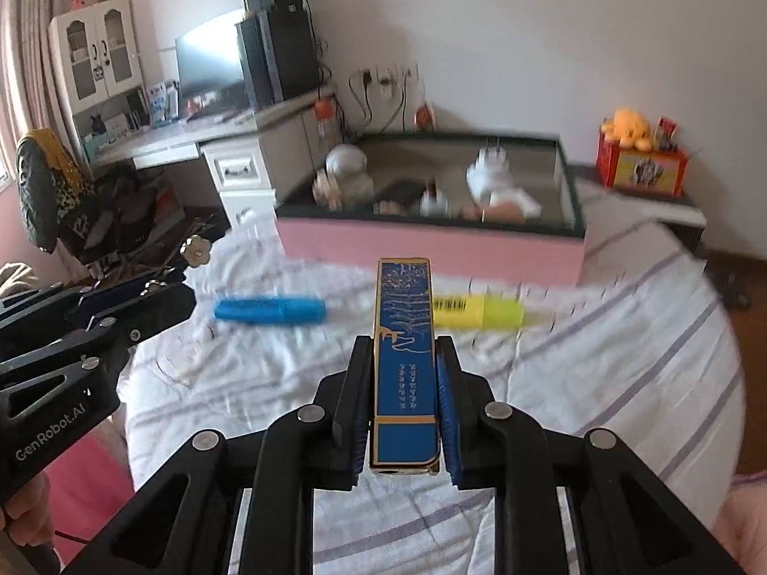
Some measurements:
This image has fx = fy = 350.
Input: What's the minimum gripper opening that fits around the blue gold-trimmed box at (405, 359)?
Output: 1.8 cm
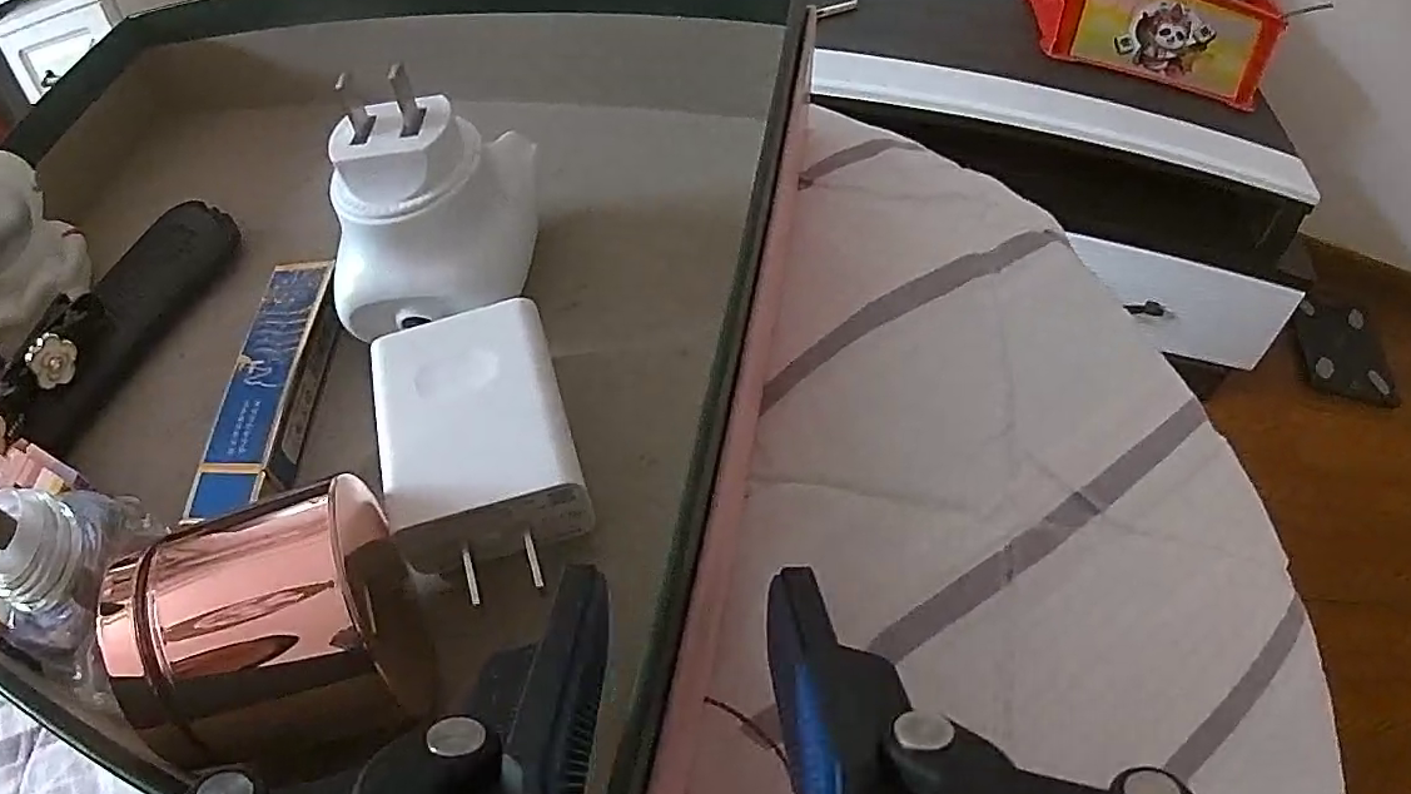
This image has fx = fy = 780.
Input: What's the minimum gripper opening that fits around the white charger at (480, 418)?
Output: 3.9 cm
